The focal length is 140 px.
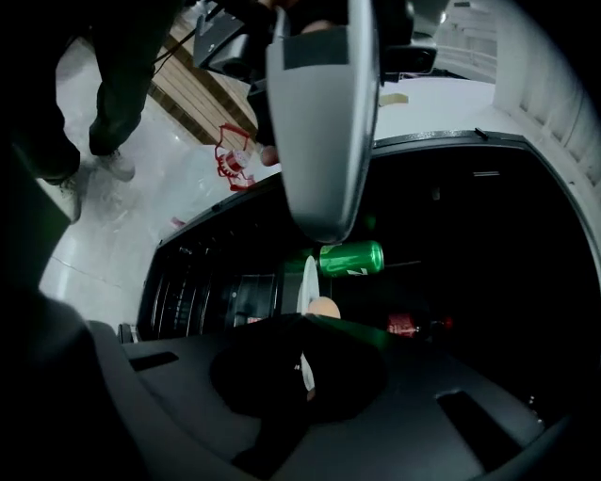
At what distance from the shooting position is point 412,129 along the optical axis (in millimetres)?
722

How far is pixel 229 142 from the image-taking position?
351 millimetres

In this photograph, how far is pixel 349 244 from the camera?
0.253m

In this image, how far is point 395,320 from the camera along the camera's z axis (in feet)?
0.679

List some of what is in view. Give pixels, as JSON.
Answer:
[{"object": "plate", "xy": [307, 280]}, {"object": "egg", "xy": [324, 306]}]

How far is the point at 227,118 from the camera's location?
40.24 inches

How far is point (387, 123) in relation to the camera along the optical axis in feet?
2.756
